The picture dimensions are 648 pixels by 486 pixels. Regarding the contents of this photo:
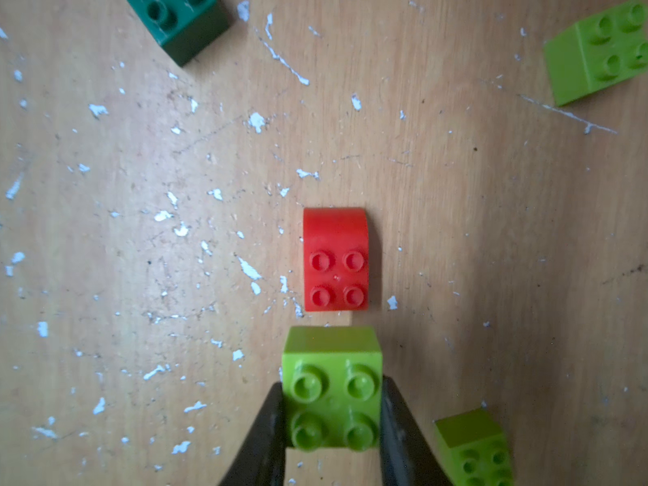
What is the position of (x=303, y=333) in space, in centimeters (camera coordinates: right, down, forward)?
(-0.7, 2.9, 9.4)

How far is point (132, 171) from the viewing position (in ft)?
0.460

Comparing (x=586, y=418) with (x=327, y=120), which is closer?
(x=327, y=120)

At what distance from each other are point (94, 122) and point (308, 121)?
0.355 ft

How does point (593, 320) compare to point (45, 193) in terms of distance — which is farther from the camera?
point (593, 320)

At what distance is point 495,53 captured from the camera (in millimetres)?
144

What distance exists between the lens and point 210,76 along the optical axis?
0.451 feet

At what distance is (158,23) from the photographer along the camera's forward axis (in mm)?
114

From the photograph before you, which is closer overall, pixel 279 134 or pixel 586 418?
pixel 279 134

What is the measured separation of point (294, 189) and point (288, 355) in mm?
86

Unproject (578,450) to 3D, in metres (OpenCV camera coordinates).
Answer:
(0.160, 0.122, 0.172)

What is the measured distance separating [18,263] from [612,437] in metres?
0.359

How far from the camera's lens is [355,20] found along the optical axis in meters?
0.139

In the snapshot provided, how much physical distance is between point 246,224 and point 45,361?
0.129 meters

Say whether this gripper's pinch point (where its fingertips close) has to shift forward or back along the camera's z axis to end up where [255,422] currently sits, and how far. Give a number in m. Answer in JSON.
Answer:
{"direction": "back", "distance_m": 0.019}

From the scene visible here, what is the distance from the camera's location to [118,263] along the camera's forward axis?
144 mm

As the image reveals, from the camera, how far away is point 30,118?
135 millimetres

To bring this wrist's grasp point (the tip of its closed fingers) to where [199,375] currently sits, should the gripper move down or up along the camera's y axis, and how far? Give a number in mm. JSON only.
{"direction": "down", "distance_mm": 20}

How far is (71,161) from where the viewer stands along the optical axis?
0.138 meters

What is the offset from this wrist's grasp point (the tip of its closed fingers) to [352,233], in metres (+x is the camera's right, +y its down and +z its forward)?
(0.013, -0.054, 0.036)

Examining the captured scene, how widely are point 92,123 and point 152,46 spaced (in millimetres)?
47

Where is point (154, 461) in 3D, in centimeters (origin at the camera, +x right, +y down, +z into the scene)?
(-9.7, 11.6, 15.7)

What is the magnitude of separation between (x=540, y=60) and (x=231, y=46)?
0.164 meters

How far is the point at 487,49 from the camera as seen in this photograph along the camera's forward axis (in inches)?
5.67

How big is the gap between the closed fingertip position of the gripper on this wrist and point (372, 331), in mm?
27
